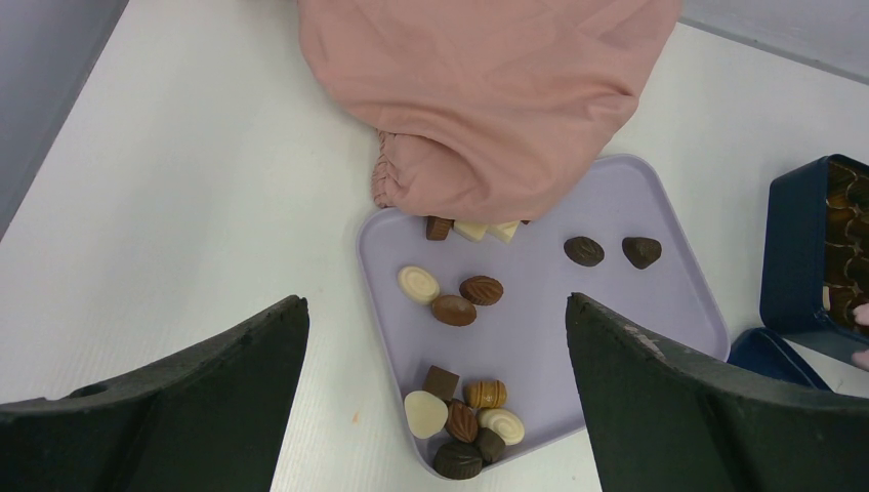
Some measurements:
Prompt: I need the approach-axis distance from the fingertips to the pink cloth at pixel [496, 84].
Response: about 11.2 inches

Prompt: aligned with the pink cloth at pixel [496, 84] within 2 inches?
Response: no

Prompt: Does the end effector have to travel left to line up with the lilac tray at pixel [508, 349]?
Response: no

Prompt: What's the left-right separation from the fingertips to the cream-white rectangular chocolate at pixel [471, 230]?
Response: right by 1.1 inches

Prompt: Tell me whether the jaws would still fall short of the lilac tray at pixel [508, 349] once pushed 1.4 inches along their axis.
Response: yes

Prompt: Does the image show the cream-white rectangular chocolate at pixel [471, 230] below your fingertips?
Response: no

